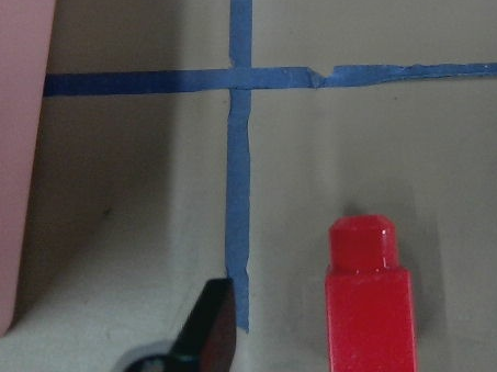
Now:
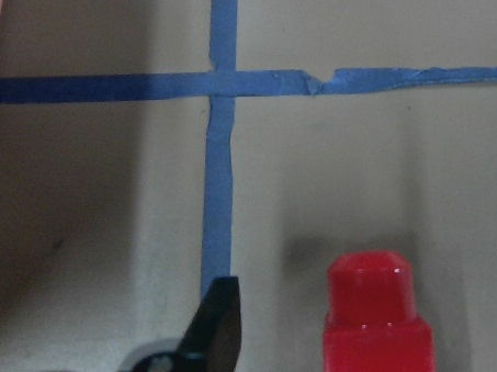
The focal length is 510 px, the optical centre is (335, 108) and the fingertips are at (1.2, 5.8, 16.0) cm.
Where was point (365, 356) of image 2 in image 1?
[358, 294]
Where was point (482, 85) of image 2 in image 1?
[456, 79]
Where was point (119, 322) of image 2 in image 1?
[158, 273]
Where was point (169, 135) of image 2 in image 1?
[196, 122]
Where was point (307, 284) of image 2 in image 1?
[313, 241]
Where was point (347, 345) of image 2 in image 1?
[343, 286]
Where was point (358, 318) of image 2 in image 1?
[352, 266]
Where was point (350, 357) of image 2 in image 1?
[346, 296]
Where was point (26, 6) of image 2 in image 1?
[74, 12]
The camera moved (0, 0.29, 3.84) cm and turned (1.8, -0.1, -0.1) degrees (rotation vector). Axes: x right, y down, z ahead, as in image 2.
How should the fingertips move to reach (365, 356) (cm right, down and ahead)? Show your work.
In image 1: (358, 294)
Lens distortion: small
With the camera's turn undone = (358, 294) rotated by (-1.8, 0.1, 0.1) degrees = (359, 312)
Disparity in y = 312 - 356 = -44 px
Pixels from centre = 312 - 108 = 204 px
Depth = (focal length * move down - pixels from centre * move ahead) / disparity = (510 * 0.29 - 204 * 3.84) / (-44) = (147.9 - 783.36) / (-44) = -635.46 / (-44) = 14.4 cm
Right of the camera = (x - centre x) * depth / focal length = (365 - 335) * 14.4 / 510 = 0.8 cm
Down from the camera = (y - centre y) * depth / focal length = (356 - 108) * 14.4 / 510 = 7.0 cm
Offset = (right, down, depth) - fingertips = (0.8, 7.0, 14.4) - (1.2, 5.8, 16.0) = (-0.4, 1.2, -1.6) cm
If I closed now, would that point be between the fingertips? maybe
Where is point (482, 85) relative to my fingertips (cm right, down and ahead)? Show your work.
In image 1: (456, 79)
Lens distortion: small
With the camera's turn undone = (456, 79) rotated by (-1.8, 0.1, 0.1) degrees = (457, 95)
Disparity in x = 457 - 482 = -25 px
Pixels from centre = 457 - 335 = 122 px
Depth = (focal length * move right - pixels from centre * move ahead) / disparity = (510 * 0 - 122 * 3.84) / (-25) = (0 - 468.48) / (-25) = -468.48 / (-25) = 18.7 cm
Right of the camera = (x - centre x) * depth / focal length = (482 - 335) * 18.7 / 510 = 5.4 cm
Down from the camera = (y - centre y) * depth / focal length = (85 - 108) * 18.7 / 510 = -0.8 cm
Offset = (right, down, depth) - fingertips = (5.4, -0.8, 18.7) - (1.2, 5.8, 16.0) = (4.2, -6.6, 2.7) cm
If I closed now, would that point be between the fingertips? no
